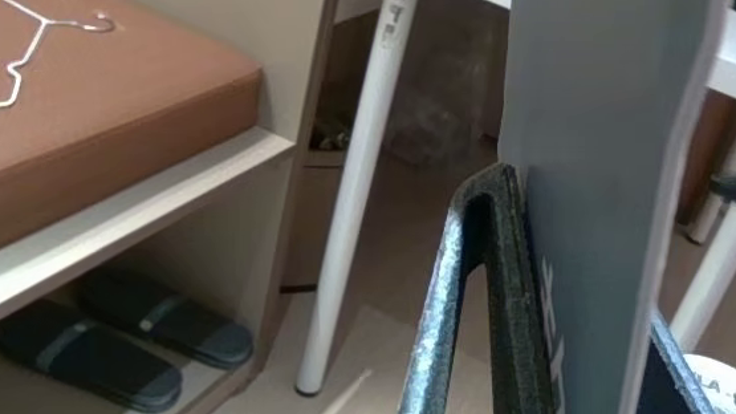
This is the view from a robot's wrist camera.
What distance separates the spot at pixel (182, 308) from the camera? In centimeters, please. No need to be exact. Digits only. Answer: 128
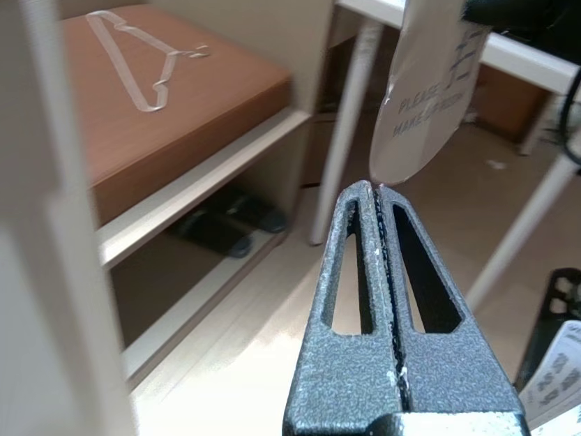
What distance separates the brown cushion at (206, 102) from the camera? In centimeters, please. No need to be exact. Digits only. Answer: 84
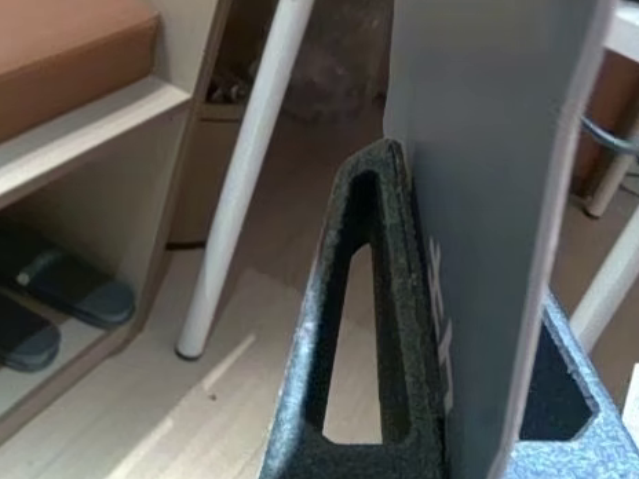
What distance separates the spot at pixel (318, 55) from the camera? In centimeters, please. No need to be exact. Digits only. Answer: 192
